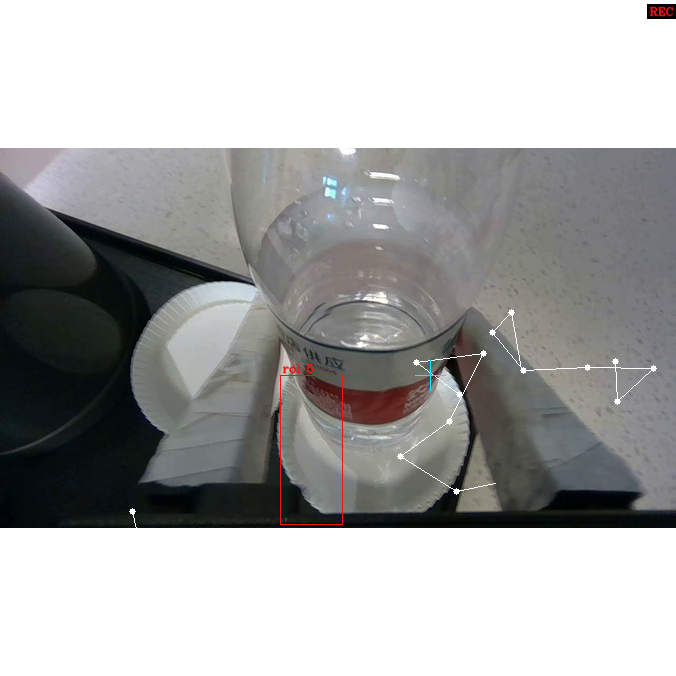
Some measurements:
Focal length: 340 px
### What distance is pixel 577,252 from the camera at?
239 mm.

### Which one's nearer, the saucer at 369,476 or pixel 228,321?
The saucer at 369,476.

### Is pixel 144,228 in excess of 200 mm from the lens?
Yes.

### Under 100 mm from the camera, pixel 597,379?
No.

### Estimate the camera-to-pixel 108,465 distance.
198 mm.

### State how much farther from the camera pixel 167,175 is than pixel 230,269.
40 mm.

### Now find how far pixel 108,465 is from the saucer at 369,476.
152 mm.

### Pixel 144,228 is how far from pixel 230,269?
84 mm.

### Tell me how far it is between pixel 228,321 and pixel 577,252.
249 mm.

